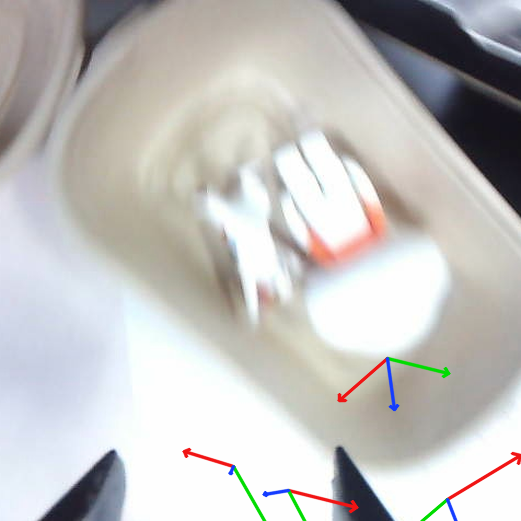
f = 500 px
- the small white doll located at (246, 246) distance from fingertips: 10.8 centimeters
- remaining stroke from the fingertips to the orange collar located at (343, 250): 10.8 centimeters
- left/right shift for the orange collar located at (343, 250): right: 3.2 centimeters
